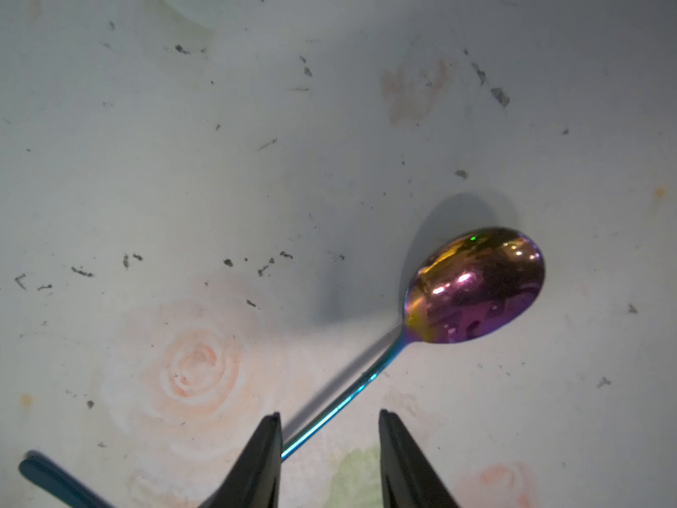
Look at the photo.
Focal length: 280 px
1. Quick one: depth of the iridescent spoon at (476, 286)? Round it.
0.11 meters
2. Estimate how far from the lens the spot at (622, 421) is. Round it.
0.13 meters
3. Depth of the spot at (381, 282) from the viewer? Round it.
0.13 meters
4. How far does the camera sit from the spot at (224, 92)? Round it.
0.12 meters
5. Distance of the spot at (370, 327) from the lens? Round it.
0.13 meters
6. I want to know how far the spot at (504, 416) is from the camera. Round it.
0.13 meters
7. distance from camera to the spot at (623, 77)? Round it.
0.13 meters
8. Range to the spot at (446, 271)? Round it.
0.12 meters
